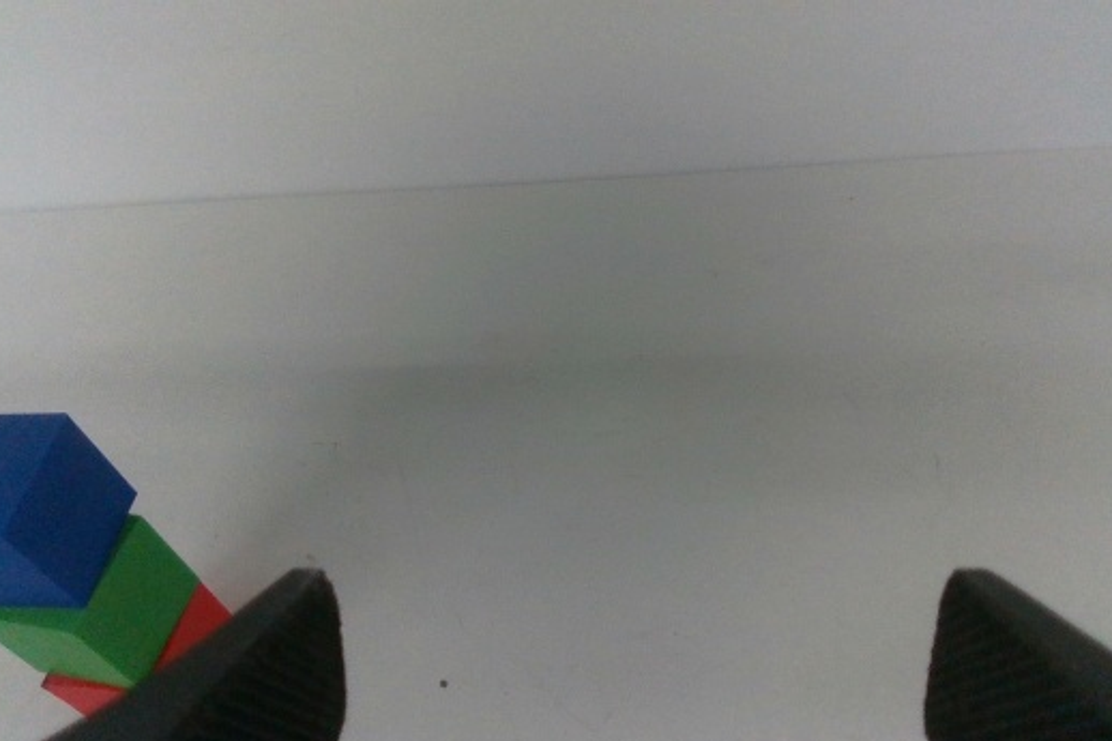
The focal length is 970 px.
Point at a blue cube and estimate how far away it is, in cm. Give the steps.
Pixel: (13, 495)
Endpoints: (16, 415), (16, 604)
Size in pixels = 604 - 415 = 189 px
True size: about 6.9 cm
Distance = focal length * true size / size in pixels = 970 * 6.9 / 189 = 35.4 cm
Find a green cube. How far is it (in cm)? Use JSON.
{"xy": [95, 643], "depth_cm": 35.5}
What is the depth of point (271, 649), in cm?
9.7
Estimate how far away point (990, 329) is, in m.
0.514
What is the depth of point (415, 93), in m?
0.617
